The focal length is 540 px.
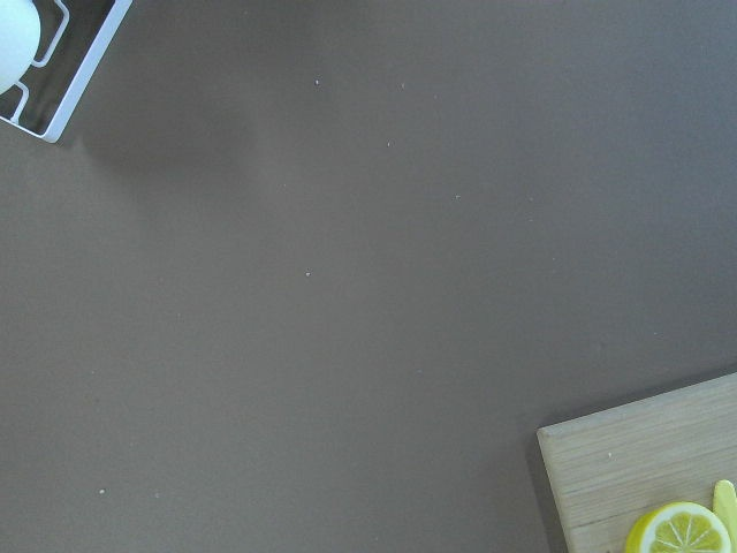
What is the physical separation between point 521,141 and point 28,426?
39.3cm

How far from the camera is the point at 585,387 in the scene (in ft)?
1.210

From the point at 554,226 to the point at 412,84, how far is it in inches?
5.50

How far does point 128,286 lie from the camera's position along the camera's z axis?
0.369 metres

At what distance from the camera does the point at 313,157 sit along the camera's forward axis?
37.2 cm

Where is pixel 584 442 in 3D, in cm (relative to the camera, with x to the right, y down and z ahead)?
(14.2, 10.7, 35.2)

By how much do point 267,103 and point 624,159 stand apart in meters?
0.252

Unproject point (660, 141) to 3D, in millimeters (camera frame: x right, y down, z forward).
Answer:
(204, -97, 375)

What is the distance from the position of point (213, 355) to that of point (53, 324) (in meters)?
0.112

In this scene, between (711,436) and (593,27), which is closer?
(711,436)

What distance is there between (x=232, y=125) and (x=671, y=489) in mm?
384

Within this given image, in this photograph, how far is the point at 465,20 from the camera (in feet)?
1.234

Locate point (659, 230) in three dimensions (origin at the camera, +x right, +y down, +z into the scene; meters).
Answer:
(0.202, -0.034, 0.373)

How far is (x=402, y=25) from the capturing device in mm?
376

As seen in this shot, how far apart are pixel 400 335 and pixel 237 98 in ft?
0.656

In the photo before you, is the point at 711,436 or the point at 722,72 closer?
the point at 711,436

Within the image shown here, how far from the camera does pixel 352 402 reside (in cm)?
36.8

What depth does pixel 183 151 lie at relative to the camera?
1.220 ft

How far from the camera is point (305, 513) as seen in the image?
365 millimetres

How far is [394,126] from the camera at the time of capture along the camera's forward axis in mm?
373
